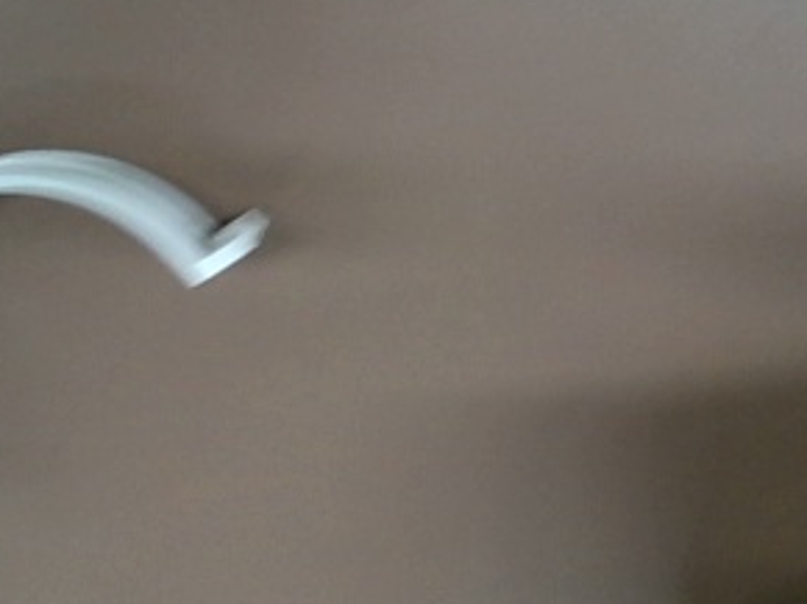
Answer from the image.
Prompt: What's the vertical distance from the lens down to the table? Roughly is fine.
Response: 402 millimeters

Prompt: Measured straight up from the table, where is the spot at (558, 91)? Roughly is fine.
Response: 0 millimeters

